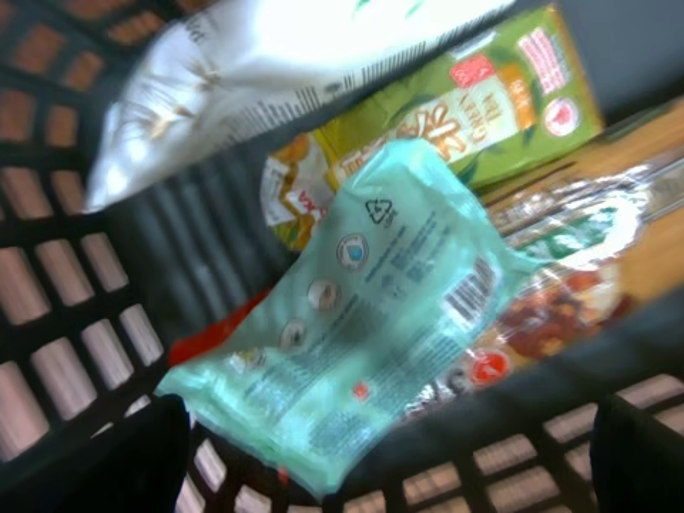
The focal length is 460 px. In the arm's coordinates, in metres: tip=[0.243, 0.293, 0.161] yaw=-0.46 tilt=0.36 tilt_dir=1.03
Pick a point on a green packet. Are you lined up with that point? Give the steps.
Green packet: at (405, 277)
Going straight down, the gripper lands at: (375, 332)
Offset right in the image ≈ 0.010 m
Offset up in the image ≈ 0.020 m
Image right, in the arm's axes = (cos(yaw), sin(yaw)) = (cos(-0.46), sin(-0.46)) = (0.896, -0.444)
Image up, in the arm's axes = (-sin(yaw), cos(yaw)) = (0.444, 0.896)
Move = offset right · image right + offset up · image up = 0.010 · (0.896, -0.444) + 0.020 · (0.444, 0.896) = (0.018, 0.013) m
New position = tip + move = (0.243, 0.293) + (0.018, 0.013) = (0.261, 0.306) m
Length of the move = √(0.018² + 0.013²) = 0.022 m
Lined up (within 0.02 m)? 0.022 ≥ 0.02, so no
